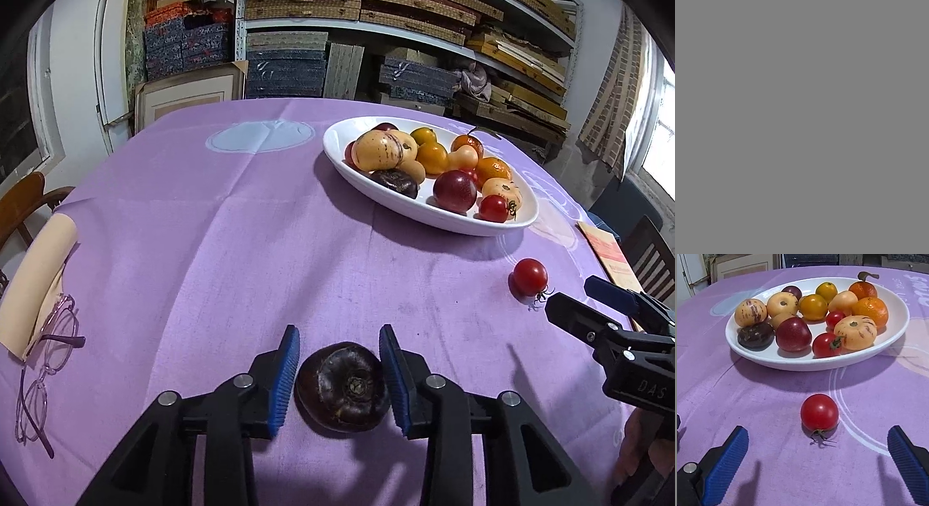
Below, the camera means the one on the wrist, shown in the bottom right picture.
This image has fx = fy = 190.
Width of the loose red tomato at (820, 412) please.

The loose red tomato at (820, 412): about 3.1cm.

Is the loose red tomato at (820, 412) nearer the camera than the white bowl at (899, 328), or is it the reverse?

Closer: the loose red tomato

